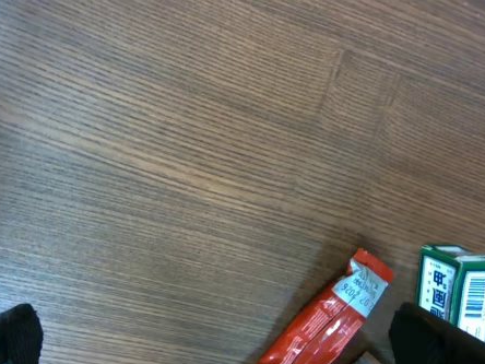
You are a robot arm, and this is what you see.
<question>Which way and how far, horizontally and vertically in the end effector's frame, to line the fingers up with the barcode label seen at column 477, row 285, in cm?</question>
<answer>right: 13.8 / down: 5.2</answer>
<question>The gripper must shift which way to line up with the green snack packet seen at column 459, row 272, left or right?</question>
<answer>right</answer>
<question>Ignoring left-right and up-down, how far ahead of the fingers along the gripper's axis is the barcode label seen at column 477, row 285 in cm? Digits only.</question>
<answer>7.7</answer>
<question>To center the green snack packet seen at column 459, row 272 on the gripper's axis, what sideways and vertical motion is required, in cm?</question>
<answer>right: 12.8 / down: 4.6</answer>
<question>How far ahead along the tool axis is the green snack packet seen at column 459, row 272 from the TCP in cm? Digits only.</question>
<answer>8.0</answer>
